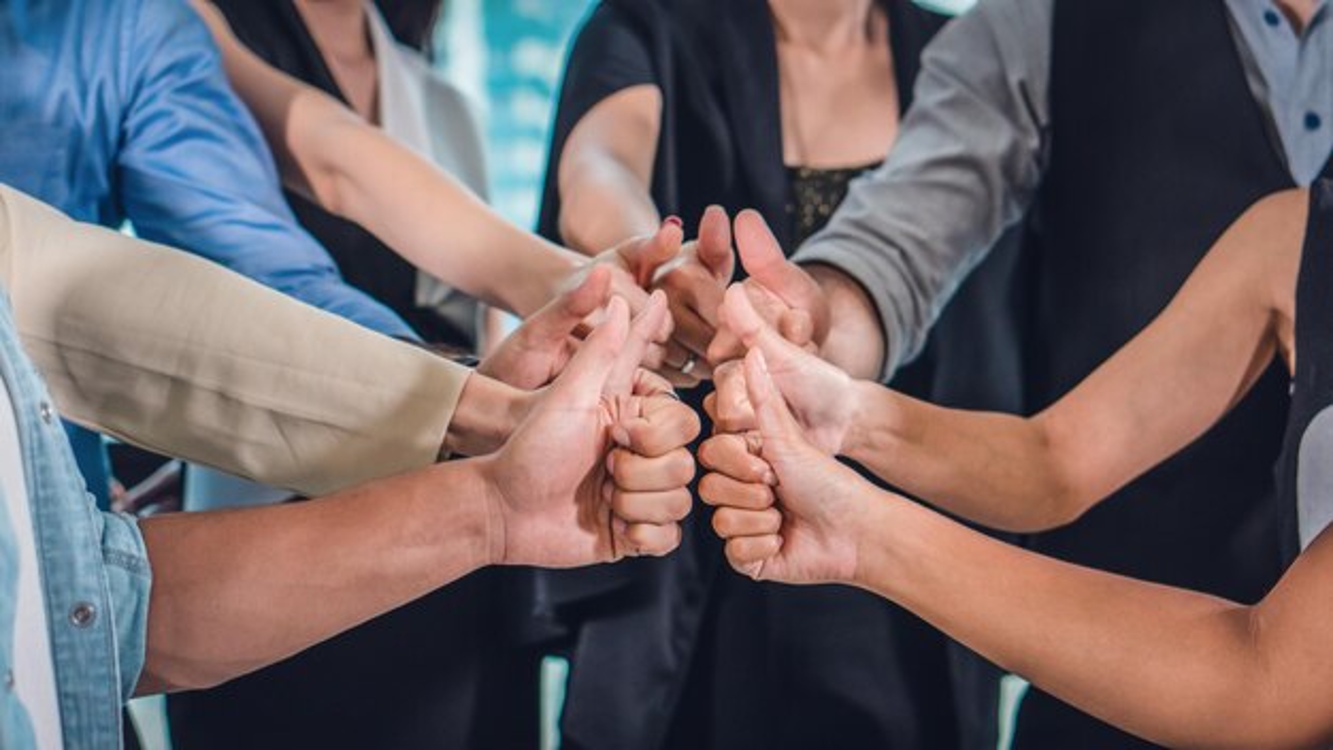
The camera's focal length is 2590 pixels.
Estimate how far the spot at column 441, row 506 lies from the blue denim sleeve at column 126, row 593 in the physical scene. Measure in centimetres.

~18.5 centimetres.

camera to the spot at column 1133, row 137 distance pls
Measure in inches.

~68.5 inches.

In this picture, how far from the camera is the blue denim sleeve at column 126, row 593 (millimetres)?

~1354 millimetres.

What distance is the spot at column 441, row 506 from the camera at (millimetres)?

~1444 millimetres.

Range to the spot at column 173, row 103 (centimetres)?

~167.3 centimetres.

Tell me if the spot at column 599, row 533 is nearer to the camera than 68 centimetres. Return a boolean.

False

